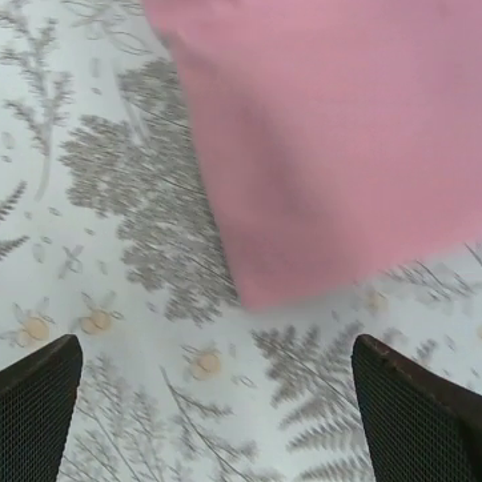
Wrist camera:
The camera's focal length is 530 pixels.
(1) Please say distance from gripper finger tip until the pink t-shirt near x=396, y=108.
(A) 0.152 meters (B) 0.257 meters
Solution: (A)
